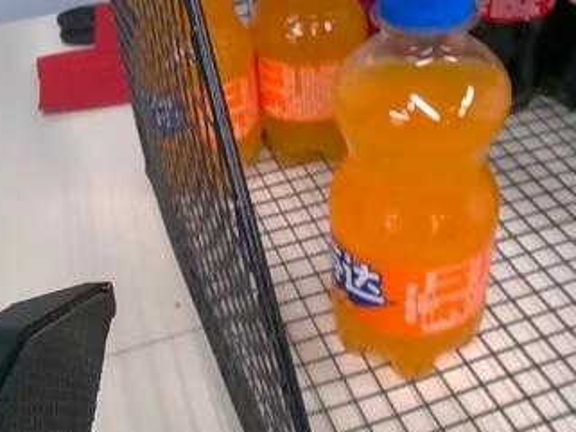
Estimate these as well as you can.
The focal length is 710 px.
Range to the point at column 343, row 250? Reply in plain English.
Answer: About 10.4 inches from the camera.
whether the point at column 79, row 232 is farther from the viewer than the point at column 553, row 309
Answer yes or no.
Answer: Yes.
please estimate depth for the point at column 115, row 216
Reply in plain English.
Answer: Looks like 15.2 inches.
